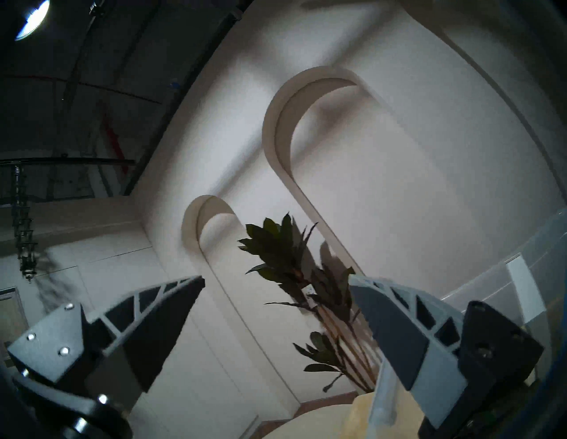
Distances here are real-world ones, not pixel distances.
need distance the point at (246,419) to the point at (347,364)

1.43 m

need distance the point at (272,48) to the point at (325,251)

1.47 m

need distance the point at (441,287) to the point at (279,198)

1.20 m

